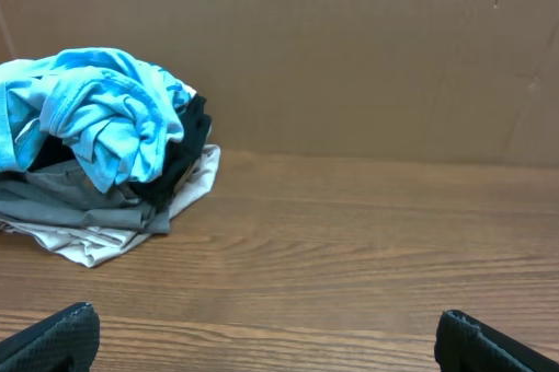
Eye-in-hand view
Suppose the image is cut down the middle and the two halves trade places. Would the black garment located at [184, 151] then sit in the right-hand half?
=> yes
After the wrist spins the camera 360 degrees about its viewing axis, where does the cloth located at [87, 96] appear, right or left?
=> left
